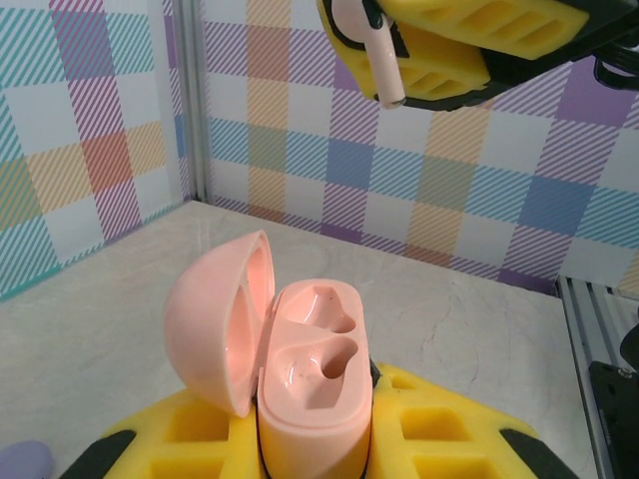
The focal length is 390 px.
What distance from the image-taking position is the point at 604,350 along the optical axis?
1.682ft

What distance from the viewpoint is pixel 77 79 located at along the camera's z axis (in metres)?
0.576

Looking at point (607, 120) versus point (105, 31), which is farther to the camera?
point (105, 31)

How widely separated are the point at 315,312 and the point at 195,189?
84.4 centimetres

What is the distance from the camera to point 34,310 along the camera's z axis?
50.6 centimetres

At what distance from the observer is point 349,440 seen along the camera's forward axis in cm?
6.0

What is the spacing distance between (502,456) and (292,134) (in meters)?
0.747

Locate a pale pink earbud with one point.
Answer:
[383, 62]

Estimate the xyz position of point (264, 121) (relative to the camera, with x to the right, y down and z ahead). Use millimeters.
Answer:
(-98, -236, 772)

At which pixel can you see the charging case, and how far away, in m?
[311, 390], 0.070 m

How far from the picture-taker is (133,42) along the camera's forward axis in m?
0.650

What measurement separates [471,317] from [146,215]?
0.614m

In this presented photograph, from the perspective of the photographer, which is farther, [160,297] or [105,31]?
[105,31]

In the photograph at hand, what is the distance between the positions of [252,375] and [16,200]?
615mm

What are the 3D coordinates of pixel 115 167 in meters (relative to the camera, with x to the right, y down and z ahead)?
(-0.343, -0.128, 0.674)

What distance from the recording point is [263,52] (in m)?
0.713

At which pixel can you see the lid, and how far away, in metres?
(222,324), 0.060 metres

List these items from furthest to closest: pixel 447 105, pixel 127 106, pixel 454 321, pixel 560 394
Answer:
pixel 127 106 > pixel 454 321 > pixel 560 394 > pixel 447 105

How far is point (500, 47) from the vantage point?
0.342 ft

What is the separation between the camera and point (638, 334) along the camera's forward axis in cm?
35.0
